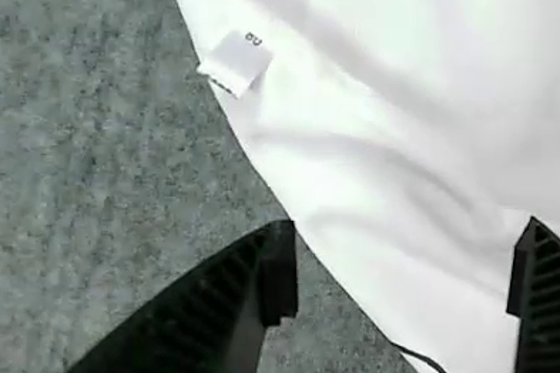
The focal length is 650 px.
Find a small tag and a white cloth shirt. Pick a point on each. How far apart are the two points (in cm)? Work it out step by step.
Small tag: at (240, 59), depth ~ 18.6 cm
White cloth shirt: at (493, 54), depth ~ 18.4 cm
Offset in the image plane ~ 7.2 cm
Depth offset = 18.6 - 18.4 = 0.2 cm
Total distance = sqrt(offset in the image plane**2 + depth offset**2) = sqrt(7.2**2 + 0.2**2) = 7.2 cm
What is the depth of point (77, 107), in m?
0.20
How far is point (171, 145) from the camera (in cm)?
19.6
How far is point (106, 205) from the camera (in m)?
0.20
